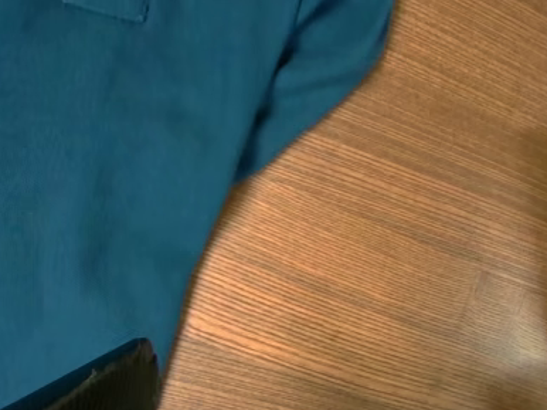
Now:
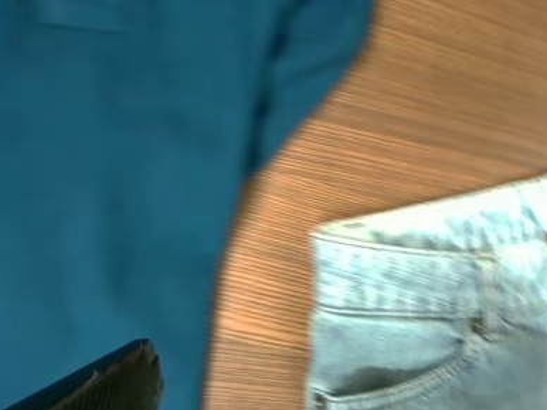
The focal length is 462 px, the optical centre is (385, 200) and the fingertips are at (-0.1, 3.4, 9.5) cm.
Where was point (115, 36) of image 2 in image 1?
[129, 24]
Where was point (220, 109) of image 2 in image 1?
[220, 109]
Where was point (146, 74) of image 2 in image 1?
[153, 64]
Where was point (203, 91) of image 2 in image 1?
[207, 89]
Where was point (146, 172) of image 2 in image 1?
[138, 161]
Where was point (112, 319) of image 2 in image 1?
[80, 308]
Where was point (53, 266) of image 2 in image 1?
[29, 245]
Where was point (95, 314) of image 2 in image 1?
[65, 298]
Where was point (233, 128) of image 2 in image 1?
[230, 129]
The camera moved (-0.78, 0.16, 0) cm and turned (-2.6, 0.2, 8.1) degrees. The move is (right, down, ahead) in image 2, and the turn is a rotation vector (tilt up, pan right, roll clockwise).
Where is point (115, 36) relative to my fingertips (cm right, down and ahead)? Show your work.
In image 1: (129, 24)
Lens distortion: small
Without the rotation = (129, 24) rotated by (2.6, -0.2, -8.1) degrees = (98, 38)
Disparity in x = 98 - 115 = -17 px
Pixels from centre = 98 - 385 = -287 px
Depth = (focal length * move right - pixels from centre * move ahead) / disparity = (462 * (-0.78) - (-287) * 0) / (-17) = (-360.36 - 0) / (-17) = -360.36 / (-17) = 21.2 cm
Right of the camera = (x - centre x) * depth / focal length = (115 - 385) * 21.2 / 462 = -12.4 cm
Down from the camera = (y - centre y) * depth / focal length = (36 - 200) * 21.2 / 462 = -7.5 cm
From the fingertips = (right, down, depth) - fingertips = (-12.4, -7.5, 21.2) - (-0.1, 3.4, 9.5) = (-12.3, -10.9, 11.7) cm
Would the fingertips close on that exact spot? no
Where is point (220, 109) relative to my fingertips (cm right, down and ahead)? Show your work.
In image 1: (220, 109)
Lens distortion: small
Without the rotation = (220, 109) rotated by (2.6, -0.2, -8.1) degrees = (204, 112)
Disparity in x = 204 - 220 = -16 px
Pixels from centre = 204 - 385 = -181 px
Depth = (focal length * move right - pixels from centre * move ahead) / disparity = (462 * (-0.78) - (-181) * 0) / (-16) = (-360.36 - 0) / (-16) = -360.36 / (-16) = 22.5 cm
Right of the camera = (x - centre x) * depth / focal length = (220 - 385) * 22.5 / 462 = -8.0 cm
Down from the camera = (y - centre y) * depth / focal length = (109 - 200) * 22.5 / 462 = -4.4 cm
From the fingertips = (right, down, depth) - fingertips = (-8.0, -4.4, 22.5) - (-0.1, 3.4, 9.5) = (-7.9, -7.8, 13.0) cm
Would the fingertips close on that exact spot? no
